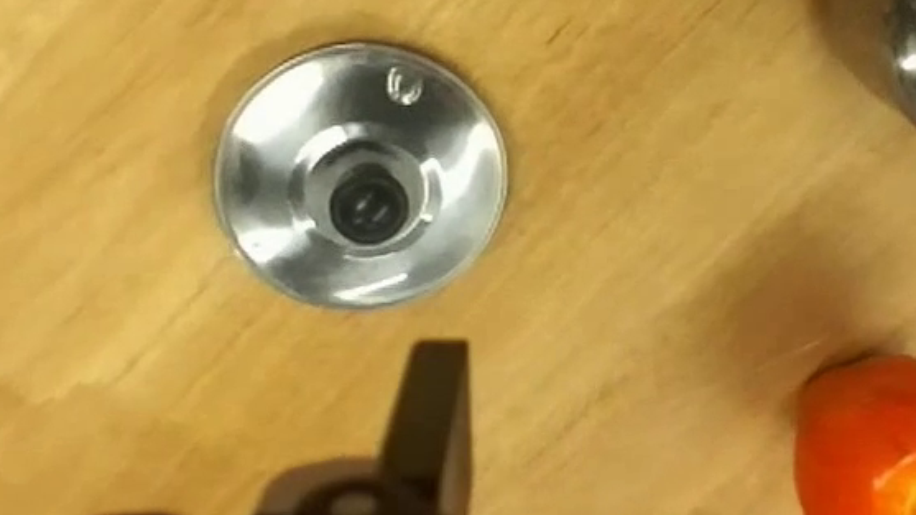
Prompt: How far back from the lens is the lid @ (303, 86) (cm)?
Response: 38 cm

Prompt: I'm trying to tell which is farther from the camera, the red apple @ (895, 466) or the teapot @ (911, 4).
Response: the red apple

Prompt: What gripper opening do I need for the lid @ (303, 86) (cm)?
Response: 9 cm

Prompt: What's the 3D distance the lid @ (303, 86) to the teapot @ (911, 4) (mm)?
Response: 186 mm

